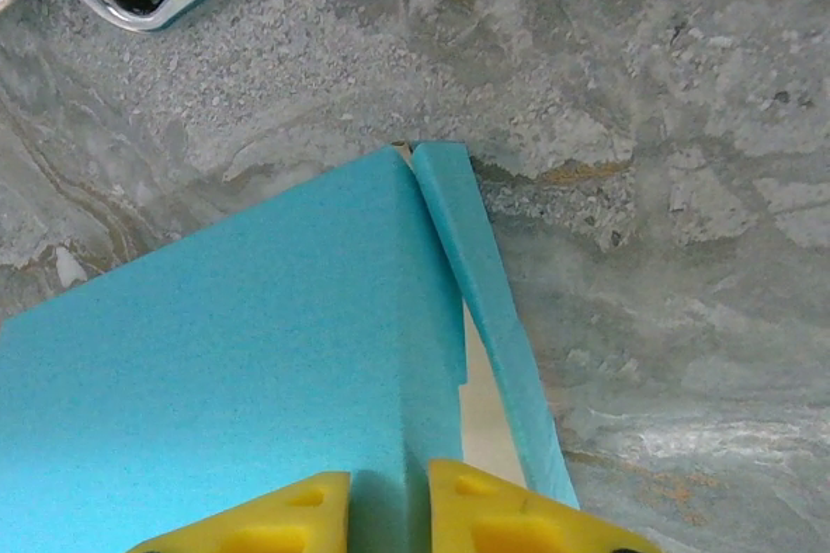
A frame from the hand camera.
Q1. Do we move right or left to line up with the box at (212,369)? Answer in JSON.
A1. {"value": "left"}

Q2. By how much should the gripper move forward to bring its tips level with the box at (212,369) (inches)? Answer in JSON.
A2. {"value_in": 1.5}

